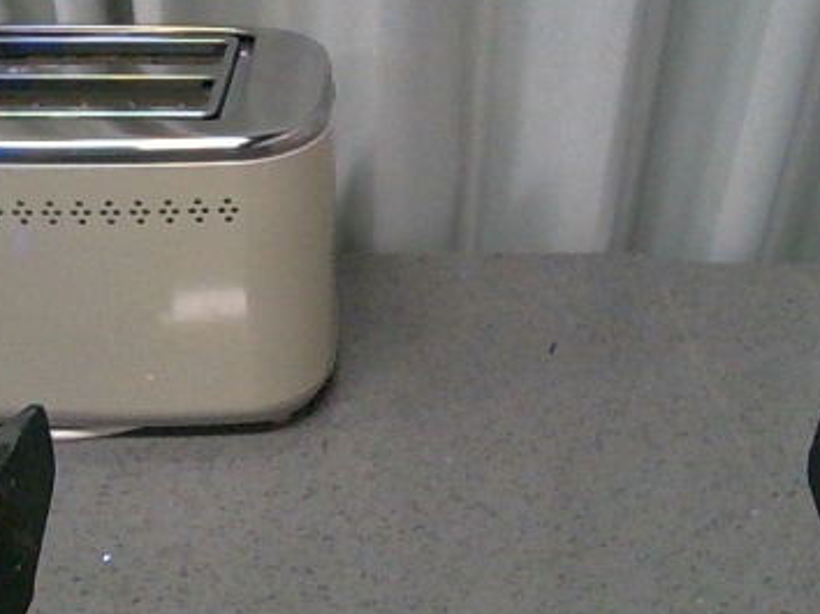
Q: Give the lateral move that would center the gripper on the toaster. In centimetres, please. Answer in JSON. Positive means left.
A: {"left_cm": 12.3}
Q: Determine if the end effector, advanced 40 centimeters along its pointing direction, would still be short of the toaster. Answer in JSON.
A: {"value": false}
